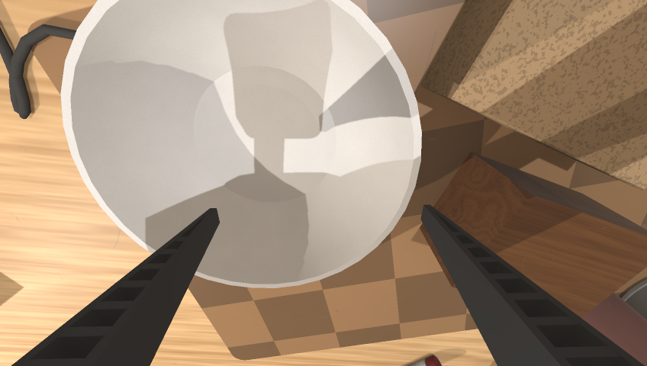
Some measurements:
the camera and the bowl @ x=244, y=130 more than 90 millimeters apart? (yes/no)
Yes
So which is further, the box @ x=555, y=76 or the spot at pixel x=30, y=157? Reply in plain English.
The spot at pixel x=30, y=157 is further away.
I wonder if the spot at pixel x=1, y=126 is further away from the camera than the spot at pixel x=458, y=76. (yes/no)
Yes
I want to know how far the block @ x=544, y=232 is from the camera. Reply in plain English.
That's 112 millimeters.
For this image, determine the depth of the spot at pixel x=257, y=1. Reply in plain English.
88 millimeters from the camera.
How far away does the spot at pixel x=363, y=56 sit from the point where this was shot? Reply in plain English.
About 93 millimeters.
